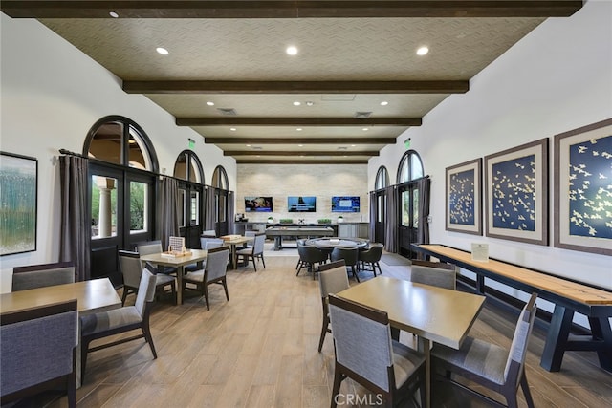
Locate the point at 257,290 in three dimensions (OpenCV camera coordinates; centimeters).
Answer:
(-87, 157, 435)

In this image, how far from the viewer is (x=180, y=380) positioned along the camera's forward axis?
2.10 metres

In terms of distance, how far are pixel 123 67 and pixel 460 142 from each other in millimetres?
5985

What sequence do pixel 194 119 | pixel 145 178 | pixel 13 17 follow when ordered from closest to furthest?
pixel 13 17, pixel 145 178, pixel 194 119

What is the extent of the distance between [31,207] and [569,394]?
5.64 metres

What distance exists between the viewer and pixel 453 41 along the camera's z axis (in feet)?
10.6

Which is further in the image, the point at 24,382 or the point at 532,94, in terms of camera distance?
the point at 532,94

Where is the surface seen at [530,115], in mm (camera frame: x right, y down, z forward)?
(2847, -1129, 3051)

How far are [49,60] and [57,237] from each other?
2260 mm

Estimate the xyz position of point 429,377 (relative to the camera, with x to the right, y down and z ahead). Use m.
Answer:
(0.88, 1.23, 1.70)

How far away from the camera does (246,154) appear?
9.60 m

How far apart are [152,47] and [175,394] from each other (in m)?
4.18

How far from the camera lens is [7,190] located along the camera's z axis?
8.50 feet

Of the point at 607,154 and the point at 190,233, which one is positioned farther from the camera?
the point at 190,233

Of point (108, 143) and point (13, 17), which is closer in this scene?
point (13, 17)

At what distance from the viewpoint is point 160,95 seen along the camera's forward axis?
4.93m

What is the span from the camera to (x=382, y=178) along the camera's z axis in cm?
935

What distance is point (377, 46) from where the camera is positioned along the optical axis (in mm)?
3336

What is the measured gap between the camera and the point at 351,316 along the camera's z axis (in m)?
1.49

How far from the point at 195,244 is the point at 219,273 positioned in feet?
13.9

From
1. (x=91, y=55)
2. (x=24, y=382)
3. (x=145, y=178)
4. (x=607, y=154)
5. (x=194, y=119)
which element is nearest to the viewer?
(x=24, y=382)

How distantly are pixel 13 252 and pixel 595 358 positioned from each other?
20.4 feet

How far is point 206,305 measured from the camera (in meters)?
3.66
